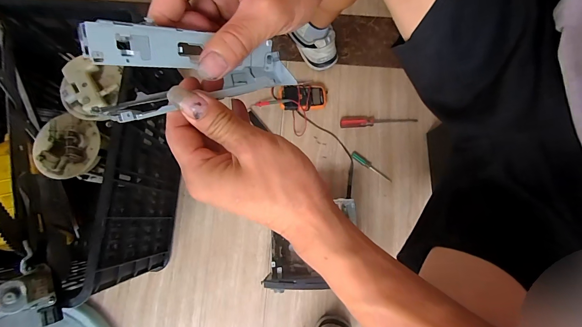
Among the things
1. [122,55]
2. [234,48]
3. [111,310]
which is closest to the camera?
[122,55]

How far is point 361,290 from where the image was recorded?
0.190m

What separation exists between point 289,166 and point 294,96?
1.862 ft

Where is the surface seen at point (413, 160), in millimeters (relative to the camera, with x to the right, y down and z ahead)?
(302, -6, 726)

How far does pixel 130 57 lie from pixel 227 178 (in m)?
0.095

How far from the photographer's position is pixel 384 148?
73.8 centimetres

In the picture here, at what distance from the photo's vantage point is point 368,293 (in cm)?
19.0

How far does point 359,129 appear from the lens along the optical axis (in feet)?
2.447

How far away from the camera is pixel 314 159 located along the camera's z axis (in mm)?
740

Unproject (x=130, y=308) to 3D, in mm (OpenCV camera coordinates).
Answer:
(-360, 326, 663)

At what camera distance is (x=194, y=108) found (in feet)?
0.640

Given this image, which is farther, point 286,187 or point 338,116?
point 338,116

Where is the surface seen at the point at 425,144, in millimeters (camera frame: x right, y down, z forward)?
(335, -46, 732)

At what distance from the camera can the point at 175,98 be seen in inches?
7.59

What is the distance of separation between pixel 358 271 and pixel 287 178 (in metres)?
0.076

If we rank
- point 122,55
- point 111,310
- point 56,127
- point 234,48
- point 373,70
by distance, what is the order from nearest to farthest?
point 122,55, point 234,48, point 56,127, point 111,310, point 373,70

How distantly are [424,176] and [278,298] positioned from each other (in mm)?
446

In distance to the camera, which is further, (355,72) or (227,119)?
(355,72)

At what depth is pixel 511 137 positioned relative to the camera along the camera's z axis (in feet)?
1.278

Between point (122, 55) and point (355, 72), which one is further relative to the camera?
point (355, 72)

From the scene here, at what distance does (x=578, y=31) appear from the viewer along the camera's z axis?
0.991 feet

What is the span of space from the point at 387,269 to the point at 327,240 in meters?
0.051

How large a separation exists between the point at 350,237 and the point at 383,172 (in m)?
0.560
